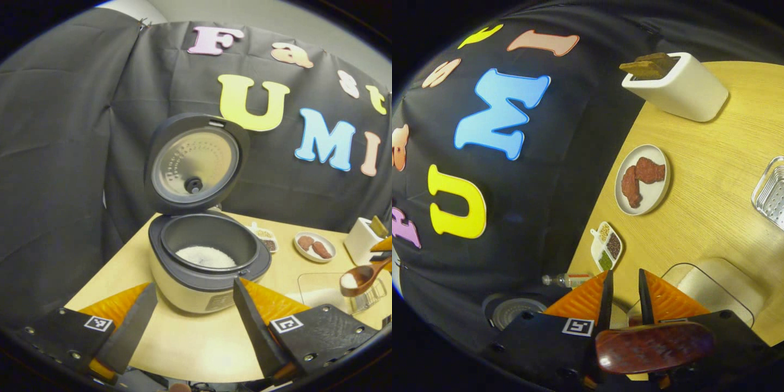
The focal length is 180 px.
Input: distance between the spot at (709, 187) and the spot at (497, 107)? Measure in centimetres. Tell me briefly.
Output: Around 72.2 centimetres.
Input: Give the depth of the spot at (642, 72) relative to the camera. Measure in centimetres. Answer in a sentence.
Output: I'd say 24.1 centimetres.
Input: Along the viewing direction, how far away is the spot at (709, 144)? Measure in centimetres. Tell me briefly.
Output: Somewhere near 28.7 centimetres.
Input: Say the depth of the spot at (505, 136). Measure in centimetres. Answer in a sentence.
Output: It's roughly 56.1 centimetres from the lens.
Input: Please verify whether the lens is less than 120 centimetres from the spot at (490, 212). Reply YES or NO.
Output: YES.
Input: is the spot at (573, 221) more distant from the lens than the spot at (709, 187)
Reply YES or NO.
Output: YES.
